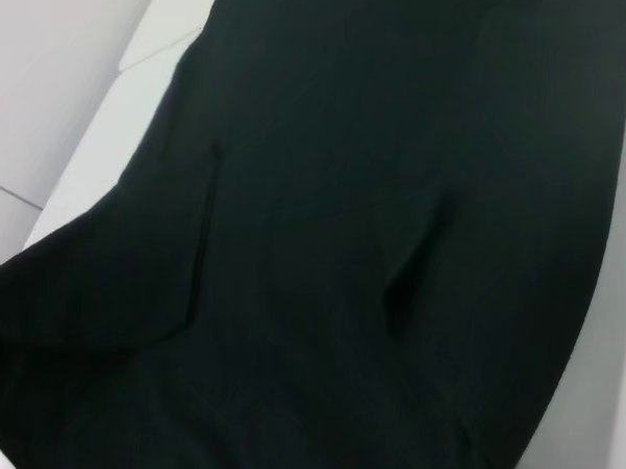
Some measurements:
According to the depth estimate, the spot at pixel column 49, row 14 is 36 inches from the camera.
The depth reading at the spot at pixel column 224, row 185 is 19 inches.
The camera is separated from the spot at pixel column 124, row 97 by 33 inches.
